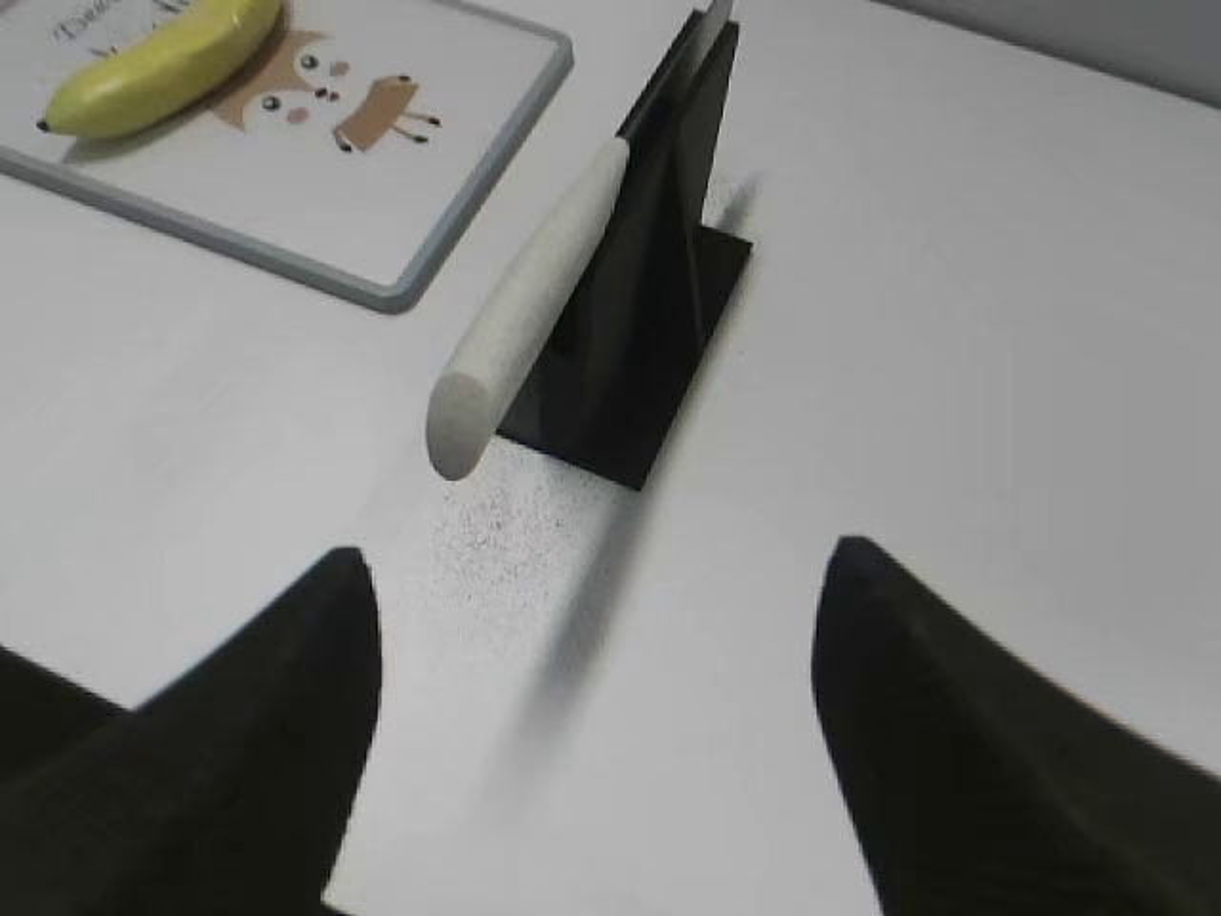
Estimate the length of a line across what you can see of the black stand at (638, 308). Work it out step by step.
Physical span ≈ 17.6 cm
Edge pixels: (576, 463), (728, 84)
Apparent span = √((728 - 576)² + (463 - 84)²) = 408 px
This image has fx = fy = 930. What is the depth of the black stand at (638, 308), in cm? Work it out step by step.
Distance = focal length × physical span / apparent span = 930 × 17.6 / 408 = 40.1 cm
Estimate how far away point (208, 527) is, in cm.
37.9
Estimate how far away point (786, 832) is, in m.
0.33
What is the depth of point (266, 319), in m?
0.44
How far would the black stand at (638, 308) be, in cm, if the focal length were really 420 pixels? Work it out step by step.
Distance = focal length × physical span / apparent span = 420 × 17.6 / 408 = 18.1 cm
